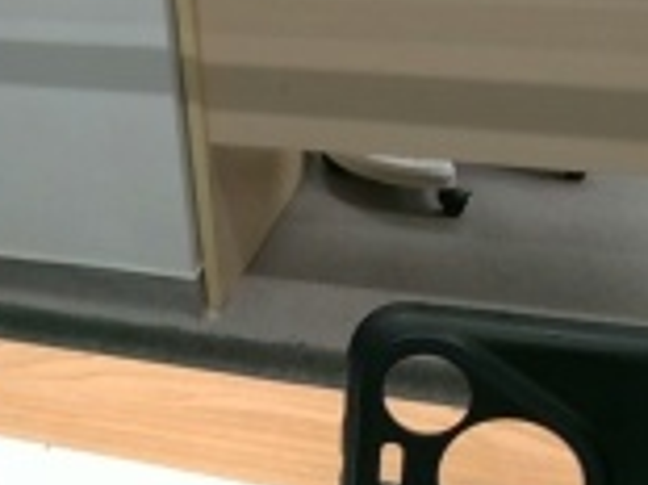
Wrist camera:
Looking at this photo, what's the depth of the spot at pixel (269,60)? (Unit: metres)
Roughly 1.408 m from the viewpoint.

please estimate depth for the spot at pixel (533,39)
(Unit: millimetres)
1287 mm.

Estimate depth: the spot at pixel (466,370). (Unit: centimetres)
17.8 cm from the camera.

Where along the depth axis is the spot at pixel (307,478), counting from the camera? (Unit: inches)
I'd estimate 15.6 in.

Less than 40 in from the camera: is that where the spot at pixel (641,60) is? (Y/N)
N

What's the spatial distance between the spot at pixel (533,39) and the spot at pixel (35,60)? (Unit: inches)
Estimated: 30.6 in.

